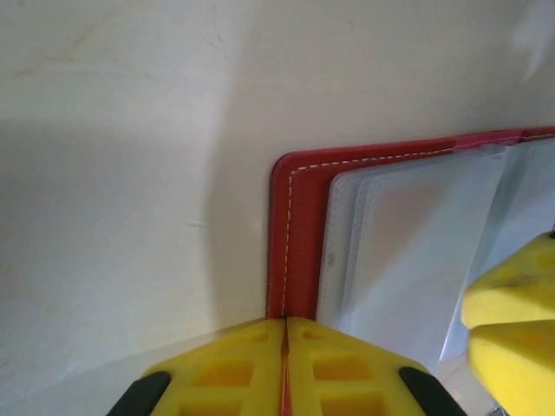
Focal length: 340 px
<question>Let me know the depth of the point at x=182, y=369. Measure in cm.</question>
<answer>It's roughly 6 centimeters from the lens.</answer>
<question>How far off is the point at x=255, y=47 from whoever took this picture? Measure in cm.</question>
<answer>I'd estimate 6 centimeters.</answer>
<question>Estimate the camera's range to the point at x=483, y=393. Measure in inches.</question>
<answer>Estimated at 9 inches.</answer>
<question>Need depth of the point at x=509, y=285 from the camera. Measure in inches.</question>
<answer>4 inches or so.</answer>
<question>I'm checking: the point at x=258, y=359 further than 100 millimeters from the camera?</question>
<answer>No</answer>
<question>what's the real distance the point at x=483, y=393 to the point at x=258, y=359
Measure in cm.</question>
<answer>approx 25 centimeters</answer>
